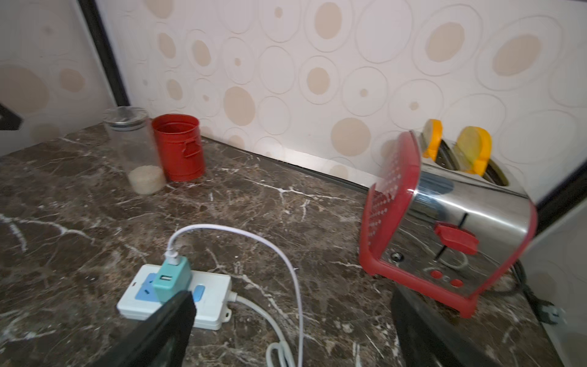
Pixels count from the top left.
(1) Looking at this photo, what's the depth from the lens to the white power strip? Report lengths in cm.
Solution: 26.8 centimeters
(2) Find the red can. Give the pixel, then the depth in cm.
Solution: x=179, y=146, 42.7 centimeters
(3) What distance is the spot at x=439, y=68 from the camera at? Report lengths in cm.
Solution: 39.6 centimeters
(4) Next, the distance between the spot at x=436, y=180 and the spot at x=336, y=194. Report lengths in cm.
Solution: 25.7 centimeters
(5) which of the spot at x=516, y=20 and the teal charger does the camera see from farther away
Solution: the spot at x=516, y=20
